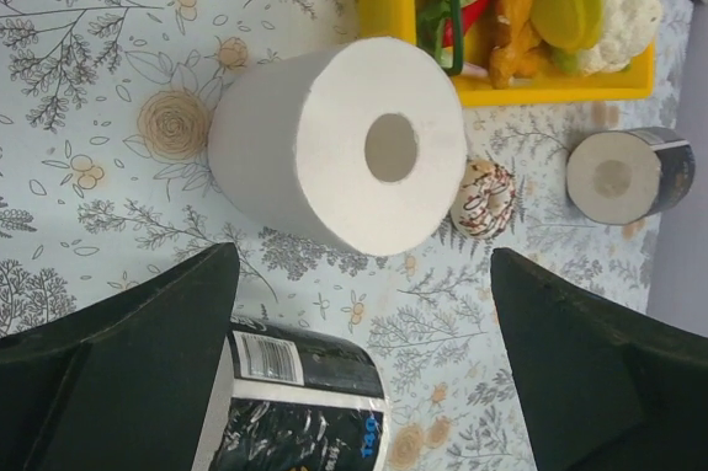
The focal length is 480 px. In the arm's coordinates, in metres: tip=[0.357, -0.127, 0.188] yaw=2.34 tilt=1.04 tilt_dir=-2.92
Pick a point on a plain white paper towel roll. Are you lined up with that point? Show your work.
Plain white paper towel roll: pixel (340, 144)
Going straight down, the gripper lands at: (174, 219)
Offset right in the picture ≈ 0.039 m
Offset up in the picture ≈ 0.039 m
Picture right, in the arm's axes = (cos(yaw), sin(yaw)) = (cos(2.34), sin(2.34)) = (-0.696, 0.718)
Picture up, in the arm's axes = (-sin(yaw), cos(yaw)) = (-0.718, -0.696)
Move = offset right · picture right + offset up · picture up = 0.039 · (-0.696, 0.718) + 0.039 · (-0.718, -0.696) = (-0.055, 0.001) m
New position = tip + move = (0.357, -0.127) + (-0.055, 0.001) = (0.302, -0.126) m
Distance to move = √((-0.055)² + 0.001²) = 0.055 m
Lined up (within 0.02 m)? 0.055 ≥ 0.02, so no
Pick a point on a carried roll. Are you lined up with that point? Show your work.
Carried roll: pixel (627, 176)
Going straight down, the gripper lands at: (174, 219)
Offset right in the picture ≈ 0.422 m
Offset up in the picture ≈ 0.025 m
Picture right, in the arm's axes = (cos(yaw), sin(yaw)) = (cos(2.34), sin(2.34)) = (-0.696, 0.718)
Picture up, in the arm's axes = (-sin(yaw), cos(yaw)) = (-0.718, -0.696)
Move = offset right · picture right + offset up · picture up = 0.422 · (-0.696, 0.718) + 0.025 · (-0.718, -0.696) = (-0.312, 0.286) m
New position = tip + move = (0.357, -0.127) + (-0.312, 0.286) = (0.045, 0.159) m
Distance to move = √((-0.312)² + 0.286²) = 0.423 m
Lined up (within 0.02 m)? 0.423 ≥ 0.02, so no
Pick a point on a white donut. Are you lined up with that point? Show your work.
White donut: pixel (482, 209)
Going straight down, the gripper lands at: (174, 219)
Offset right in the picture ≈ 0.236 m
Offset up in the picture ≈ -0.003 m
Picture right, in the arm's axes = (cos(yaw), sin(yaw)) = (cos(2.34), sin(2.34)) = (-0.696, 0.718)
Picture up, in the arm's axes = (-sin(yaw), cos(yaw)) = (-0.718, -0.696)
Move = offset right · picture right + offset up · picture up = 0.236 · (-0.696, 0.718) + (-0.003) · (-0.718, -0.696) = (-0.162, 0.172) m
New position = tip + move = (0.357, -0.127) + (-0.162, 0.172) = (0.195, 0.045) m
Distance to move = √((-0.162)² + 0.172²) = 0.236 m
Lined up (within 0.02 m)? 0.236 ≥ 0.02, so no
